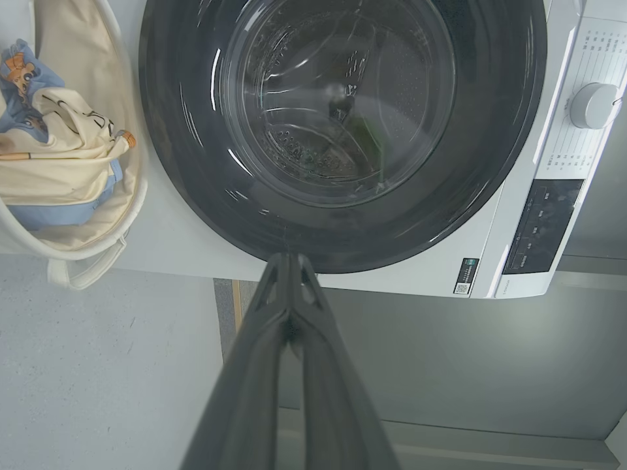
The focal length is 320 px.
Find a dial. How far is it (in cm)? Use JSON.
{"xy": [594, 104], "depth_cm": 38.5}
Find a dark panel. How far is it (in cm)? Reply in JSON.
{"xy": [541, 222], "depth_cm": 46.6}
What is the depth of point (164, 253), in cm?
56.9
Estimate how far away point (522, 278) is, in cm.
50.5
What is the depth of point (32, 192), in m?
0.31
